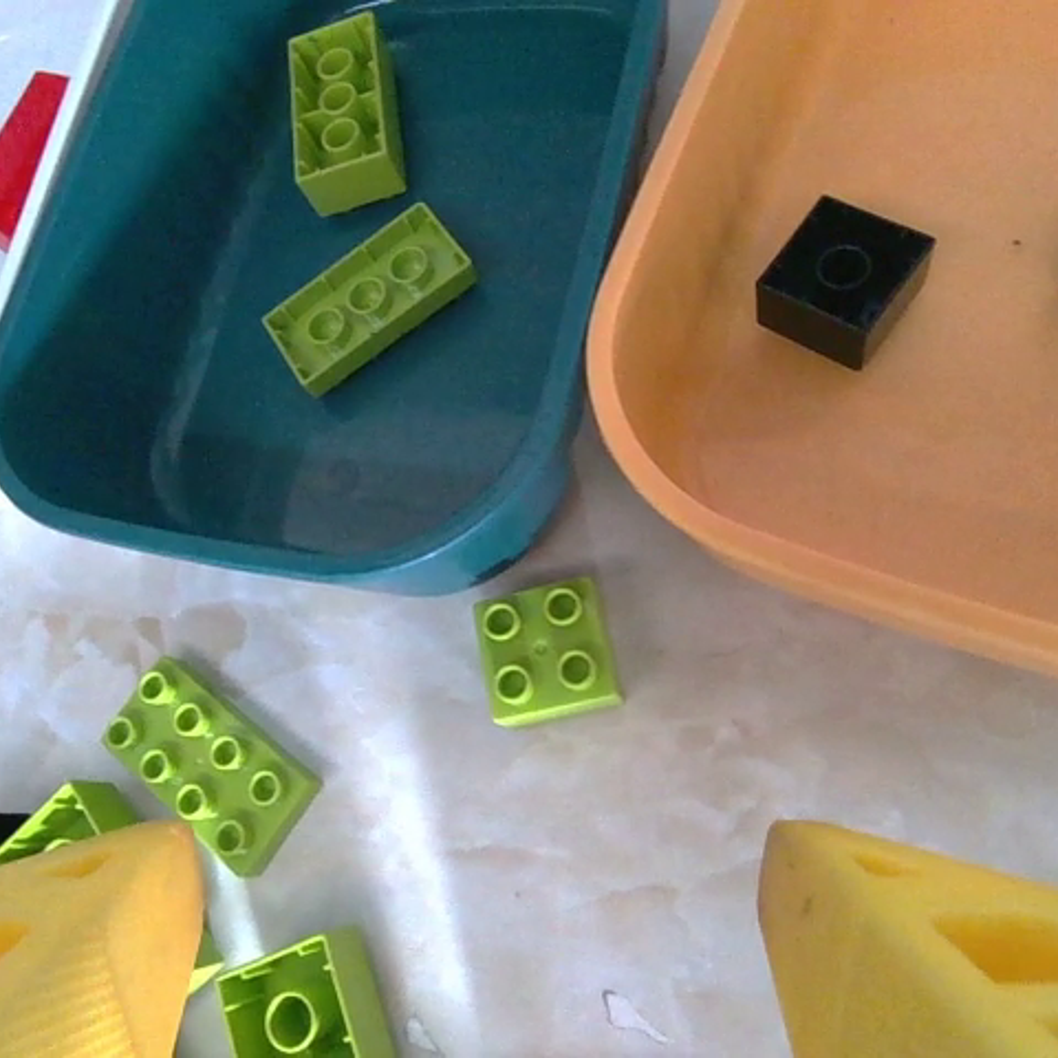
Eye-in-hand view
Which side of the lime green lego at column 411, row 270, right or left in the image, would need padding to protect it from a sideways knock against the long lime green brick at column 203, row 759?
left
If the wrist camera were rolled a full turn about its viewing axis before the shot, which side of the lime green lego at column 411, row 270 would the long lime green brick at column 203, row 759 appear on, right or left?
left
